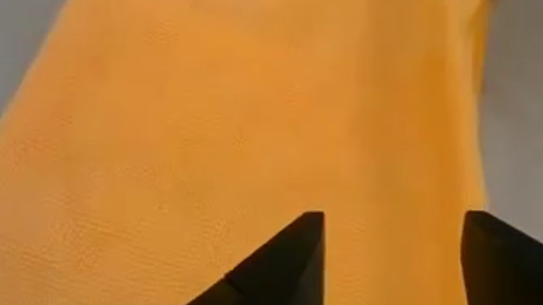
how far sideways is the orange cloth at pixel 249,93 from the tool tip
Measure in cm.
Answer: left 4.9 centimeters
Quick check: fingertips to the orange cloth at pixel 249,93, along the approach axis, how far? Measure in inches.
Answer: 4.6 inches
